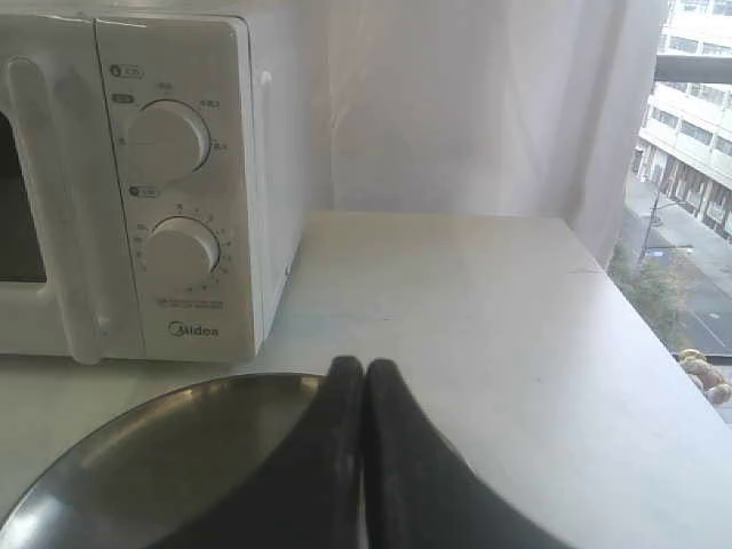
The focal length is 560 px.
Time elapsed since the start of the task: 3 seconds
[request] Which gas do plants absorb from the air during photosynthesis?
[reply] Plants absorb carbon dioxide from the air during photosynthesis.
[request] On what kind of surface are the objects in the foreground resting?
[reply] A white tabletop
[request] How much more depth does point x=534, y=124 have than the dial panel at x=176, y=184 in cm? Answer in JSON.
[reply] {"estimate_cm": 34.9}
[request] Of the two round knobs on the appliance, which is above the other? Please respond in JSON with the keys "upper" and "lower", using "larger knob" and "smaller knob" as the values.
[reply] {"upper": "larger knob", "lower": "smaller knob"}
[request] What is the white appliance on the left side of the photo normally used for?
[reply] It is normally used for heating or cooking food.
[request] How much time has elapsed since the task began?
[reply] The elapsed time since the task began is 3 seconds.
